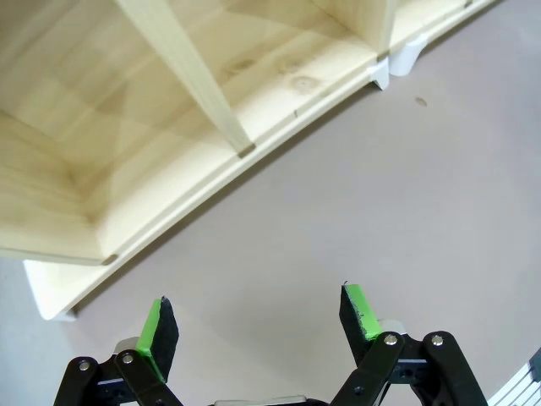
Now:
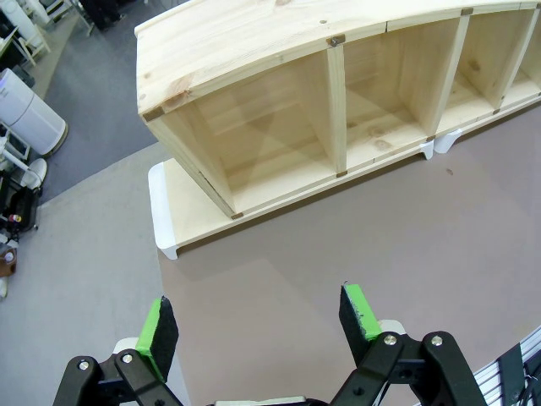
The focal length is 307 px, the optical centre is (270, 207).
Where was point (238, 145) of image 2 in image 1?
[90, 146]
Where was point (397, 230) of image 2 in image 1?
[359, 214]
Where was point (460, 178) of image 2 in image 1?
[438, 108]
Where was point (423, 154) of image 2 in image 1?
[374, 83]
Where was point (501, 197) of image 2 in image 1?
[501, 127]
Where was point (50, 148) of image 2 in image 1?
out of view
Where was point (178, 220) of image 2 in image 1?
[51, 276]
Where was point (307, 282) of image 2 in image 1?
[239, 325]
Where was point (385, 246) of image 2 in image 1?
[346, 245]
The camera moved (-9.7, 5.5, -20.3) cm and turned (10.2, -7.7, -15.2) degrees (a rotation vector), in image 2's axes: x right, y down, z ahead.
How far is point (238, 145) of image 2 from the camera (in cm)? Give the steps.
Match in image 1: (90, 146)
Lens distortion: too large to triangulate
Estimated depth ≈ 56.8 cm
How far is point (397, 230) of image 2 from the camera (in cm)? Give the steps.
Match in image 1: (359, 214)
Lens distortion: too large to triangulate
Estimated depth ≈ 50.8 cm
